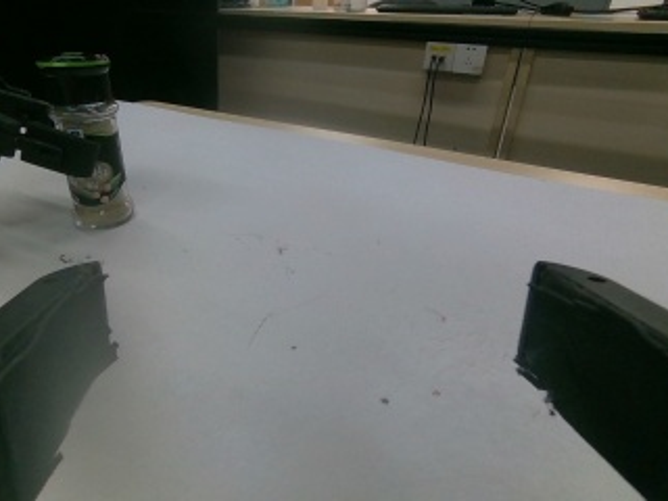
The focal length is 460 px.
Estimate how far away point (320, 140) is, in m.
0.480
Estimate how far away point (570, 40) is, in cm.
120.8
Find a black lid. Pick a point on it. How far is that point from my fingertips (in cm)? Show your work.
Where the fingertips would meet: pixel (308, 276), depth: about 11.2 cm
Black lid: pixel (76, 69), depth: about 26.5 cm
Ahead = object depth - fingertip depth = 26.5 - 11.2 = 15.3 cm
Right of the fingertips: about -12.4 cm
Down from the fingertips: about -11.2 cm
Total distance = sqrt(ahead^2 + right^2 + down^2) = sqrt(15.3^2 + (-12.4)^2 + (-11.2)^2) = 22.7 cm
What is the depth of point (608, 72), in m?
1.194
